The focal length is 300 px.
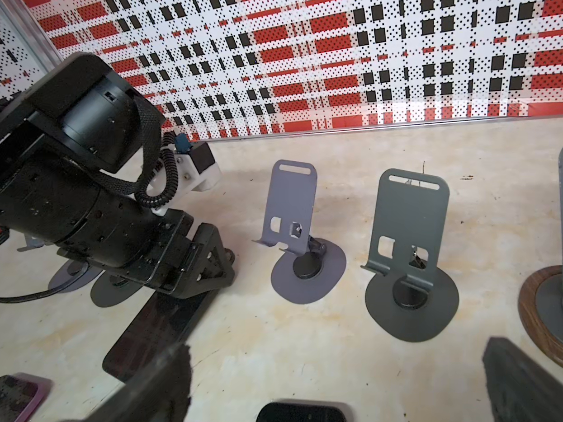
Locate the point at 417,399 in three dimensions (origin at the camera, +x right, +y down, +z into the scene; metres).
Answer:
(0.103, 0.133, 0.221)

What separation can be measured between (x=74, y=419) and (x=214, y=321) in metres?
0.133

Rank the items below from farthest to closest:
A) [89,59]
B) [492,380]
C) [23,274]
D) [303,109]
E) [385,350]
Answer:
[303,109], [23,274], [385,350], [89,59], [492,380]

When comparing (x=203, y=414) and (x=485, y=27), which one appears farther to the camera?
(x=485, y=27)

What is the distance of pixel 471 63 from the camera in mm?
448

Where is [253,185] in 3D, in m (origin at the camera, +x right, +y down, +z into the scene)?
(-0.041, -0.040, 0.517)

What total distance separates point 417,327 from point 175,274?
0.222 metres

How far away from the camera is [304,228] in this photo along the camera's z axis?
292mm

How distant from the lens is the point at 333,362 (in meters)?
0.265

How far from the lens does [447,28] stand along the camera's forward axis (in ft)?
1.422

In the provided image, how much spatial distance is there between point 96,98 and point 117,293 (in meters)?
0.267

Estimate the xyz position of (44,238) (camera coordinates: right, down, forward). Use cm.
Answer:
(-16.7, 1.8, 25.9)

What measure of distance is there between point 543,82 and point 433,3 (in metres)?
0.214

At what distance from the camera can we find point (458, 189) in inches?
13.82

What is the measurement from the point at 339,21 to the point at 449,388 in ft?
1.691

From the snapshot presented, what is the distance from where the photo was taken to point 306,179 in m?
0.291

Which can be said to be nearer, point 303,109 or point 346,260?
point 346,260

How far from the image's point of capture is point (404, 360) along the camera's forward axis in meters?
0.242

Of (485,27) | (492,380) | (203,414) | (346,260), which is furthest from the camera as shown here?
(485,27)

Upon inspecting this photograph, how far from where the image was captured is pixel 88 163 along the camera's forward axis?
0.815 ft

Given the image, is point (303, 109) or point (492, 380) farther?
point (303, 109)

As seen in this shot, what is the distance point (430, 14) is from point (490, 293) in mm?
409

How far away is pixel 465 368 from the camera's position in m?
0.220
